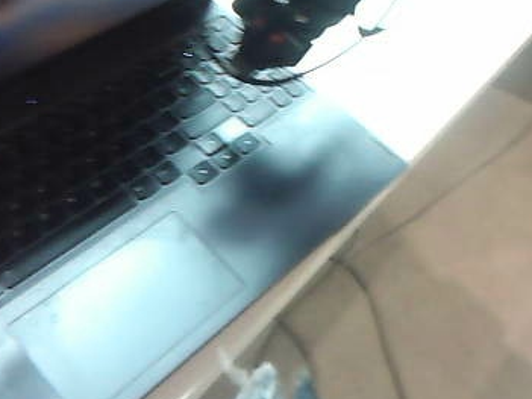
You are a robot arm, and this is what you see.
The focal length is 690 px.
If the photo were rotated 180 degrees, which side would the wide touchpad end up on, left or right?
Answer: Right
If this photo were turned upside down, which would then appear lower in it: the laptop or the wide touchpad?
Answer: The laptop
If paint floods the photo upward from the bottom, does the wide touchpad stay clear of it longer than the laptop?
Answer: No
